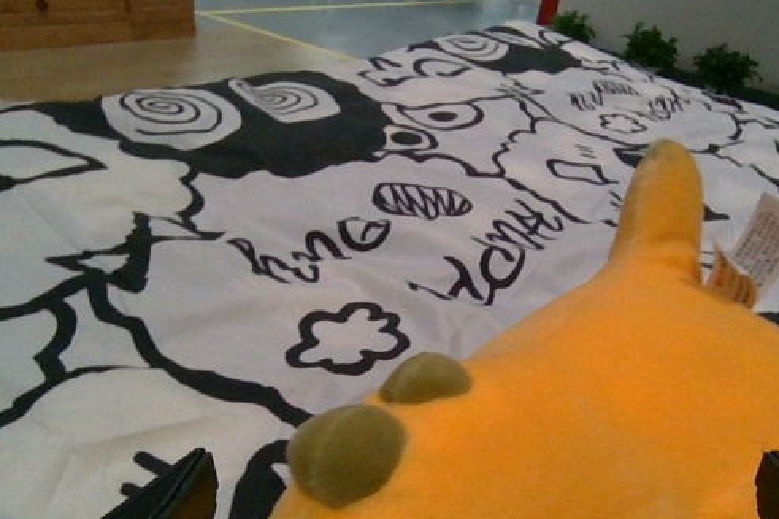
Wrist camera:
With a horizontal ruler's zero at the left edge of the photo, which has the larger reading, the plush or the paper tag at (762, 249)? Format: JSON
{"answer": "the paper tag"}
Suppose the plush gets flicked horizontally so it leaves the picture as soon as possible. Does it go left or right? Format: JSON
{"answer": "right"}
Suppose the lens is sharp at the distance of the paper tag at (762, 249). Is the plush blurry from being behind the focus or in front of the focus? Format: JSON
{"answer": "in front of the focus"}
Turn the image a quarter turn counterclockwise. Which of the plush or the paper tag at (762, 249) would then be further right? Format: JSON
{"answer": "the plush"}
